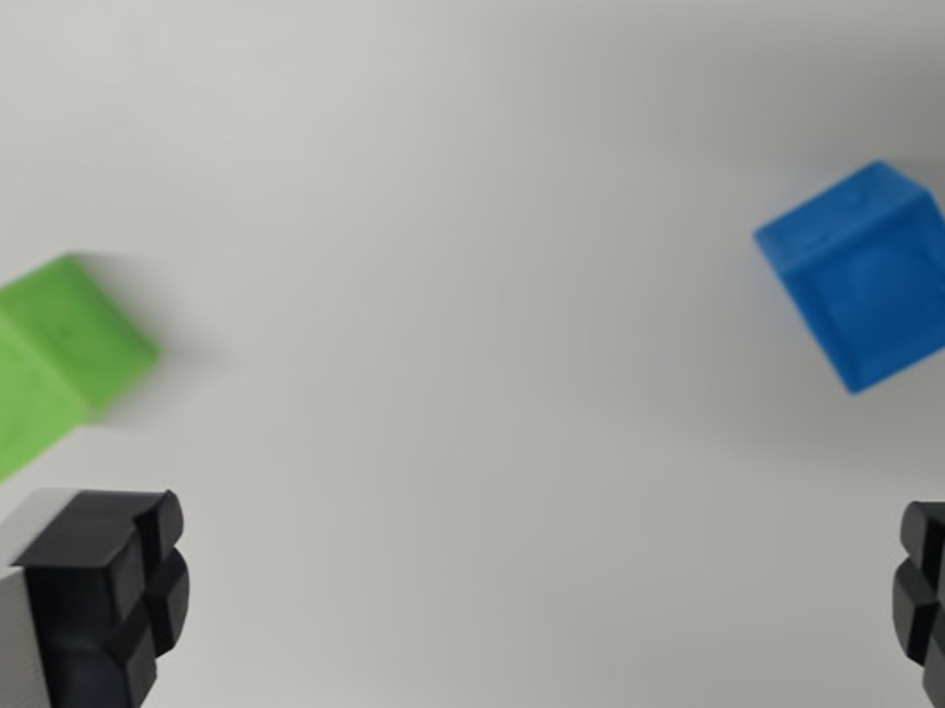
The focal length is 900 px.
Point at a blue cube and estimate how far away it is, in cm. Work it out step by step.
Position in the image: (876, 280)
Endpoints: (827, 190), (925, 357)
Span in pixels = sqrt((925 - 827)^2 + (357 - 190)^2) = 194 px
Real span ≈ 7.0 cm
Depth = focal length * real span / span in pixels = 900 * 7.0 / 194 = 32.5 cm
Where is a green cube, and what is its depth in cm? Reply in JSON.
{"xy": [48, 360], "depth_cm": 31.8}
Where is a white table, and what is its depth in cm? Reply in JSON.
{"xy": [476, 121], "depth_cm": 33.7}
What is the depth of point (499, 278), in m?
0.356
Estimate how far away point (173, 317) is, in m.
0.363
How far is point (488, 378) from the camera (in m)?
0.368
